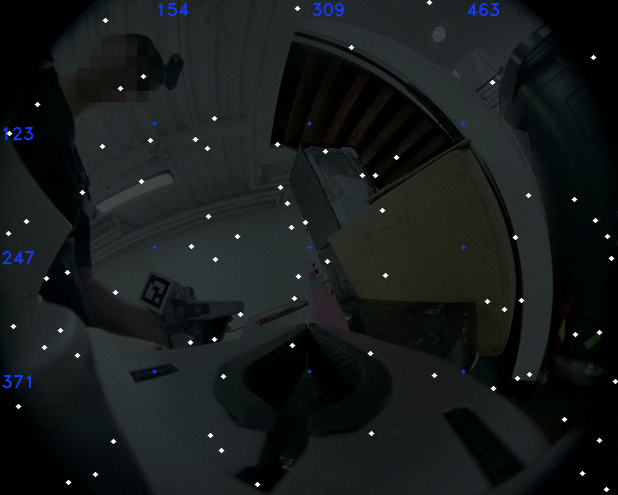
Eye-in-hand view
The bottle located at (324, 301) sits 31.2 cm from the camera.
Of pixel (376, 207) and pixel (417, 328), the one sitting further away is pixel (376, 207).
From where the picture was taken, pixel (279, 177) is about 229.2 cm away.
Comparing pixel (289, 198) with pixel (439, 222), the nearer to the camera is pixel (439, 222).
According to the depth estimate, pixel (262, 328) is 63.7 cm from the camera.
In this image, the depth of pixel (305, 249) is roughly 295.8 cm.
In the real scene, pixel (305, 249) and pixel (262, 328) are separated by 235.5 cm, point to point.
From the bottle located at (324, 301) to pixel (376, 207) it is 25.5 cm.
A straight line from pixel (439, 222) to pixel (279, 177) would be 248.3 cm long.
